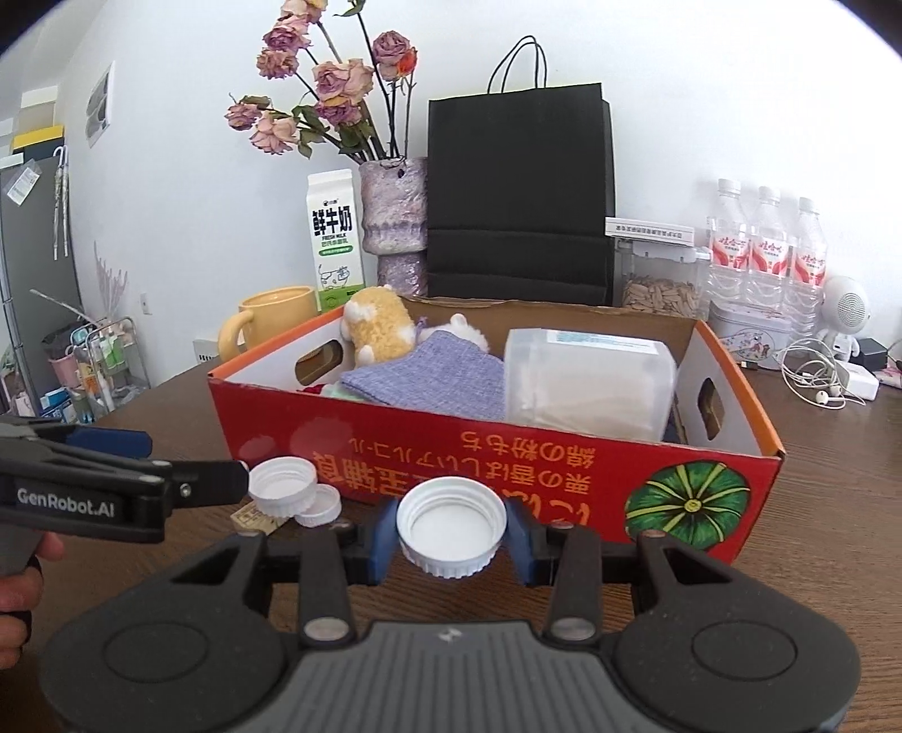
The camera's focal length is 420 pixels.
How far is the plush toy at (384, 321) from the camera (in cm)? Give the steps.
True span ~ 5.7 cm
Opposite edges: (349, 340), (406, 310)
Apparent span = sqrt((406 - 349)**2 + (340 - 310)**2) = 64 px
Distance from the camera = focal length * true span / apparent span = 420 * 5.7 / 64 = 37.4 cm
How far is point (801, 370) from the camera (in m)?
0.382
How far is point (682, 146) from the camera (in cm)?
43.8
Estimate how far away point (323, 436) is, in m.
0.221
